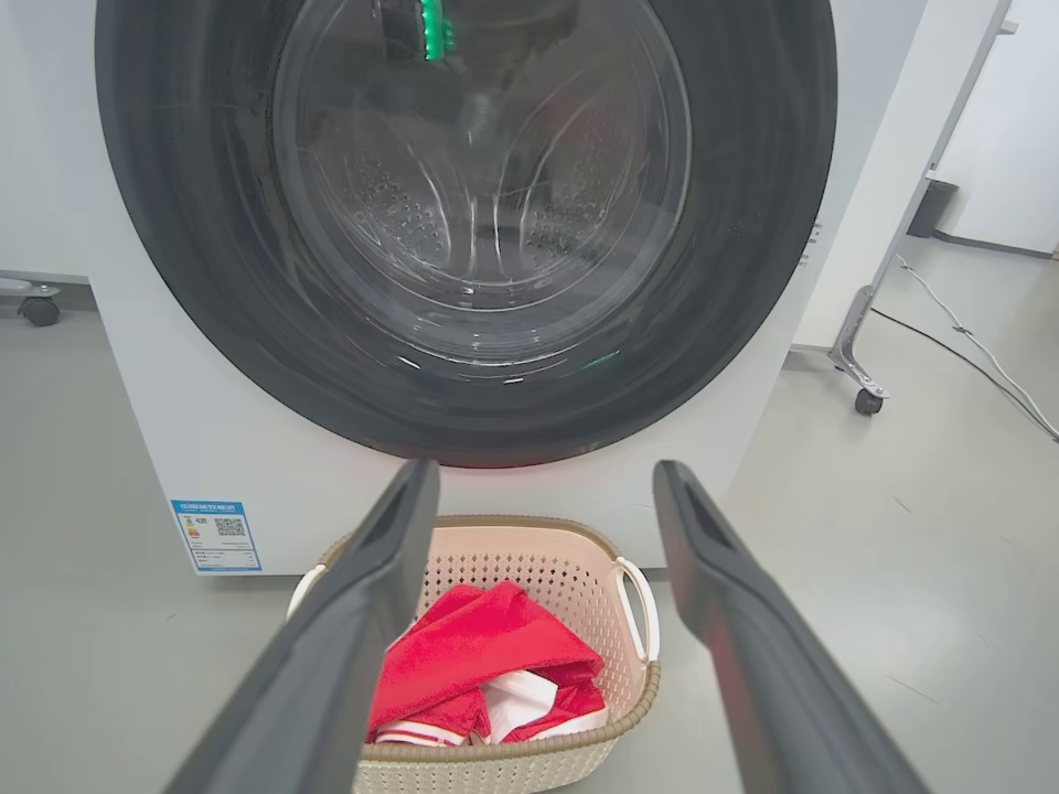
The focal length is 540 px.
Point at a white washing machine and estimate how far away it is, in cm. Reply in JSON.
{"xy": [445, 211], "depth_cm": 41.8}
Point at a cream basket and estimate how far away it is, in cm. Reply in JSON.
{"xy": [542, 553], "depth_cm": 53.9}
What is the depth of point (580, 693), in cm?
45.7
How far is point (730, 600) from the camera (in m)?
0.079
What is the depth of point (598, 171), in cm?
40.4
